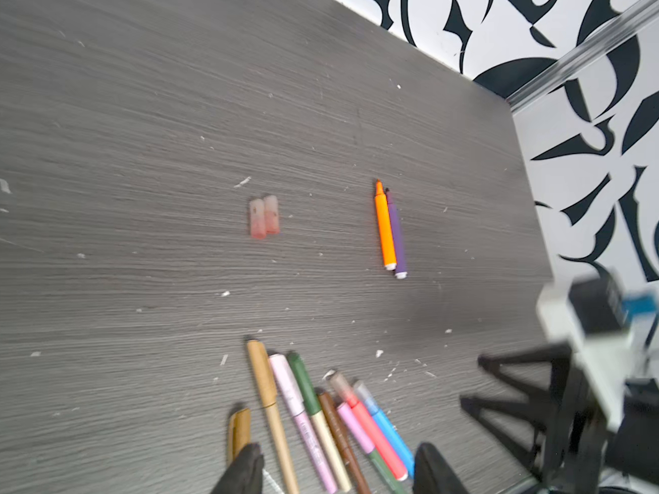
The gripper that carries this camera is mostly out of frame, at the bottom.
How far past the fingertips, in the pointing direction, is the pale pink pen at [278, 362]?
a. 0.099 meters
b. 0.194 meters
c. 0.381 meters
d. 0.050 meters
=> b.
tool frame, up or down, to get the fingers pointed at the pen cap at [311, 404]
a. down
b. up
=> a.
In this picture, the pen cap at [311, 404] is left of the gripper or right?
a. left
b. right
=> a.
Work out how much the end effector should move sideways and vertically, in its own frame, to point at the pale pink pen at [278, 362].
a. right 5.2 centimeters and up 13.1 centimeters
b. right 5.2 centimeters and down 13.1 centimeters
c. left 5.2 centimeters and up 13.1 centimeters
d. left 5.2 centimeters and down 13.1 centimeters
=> d.
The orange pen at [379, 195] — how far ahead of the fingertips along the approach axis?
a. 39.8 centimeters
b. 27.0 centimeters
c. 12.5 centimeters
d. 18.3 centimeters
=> a.
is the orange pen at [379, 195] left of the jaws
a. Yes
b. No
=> b.
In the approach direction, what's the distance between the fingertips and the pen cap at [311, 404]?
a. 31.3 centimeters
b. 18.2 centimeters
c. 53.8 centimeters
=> b.
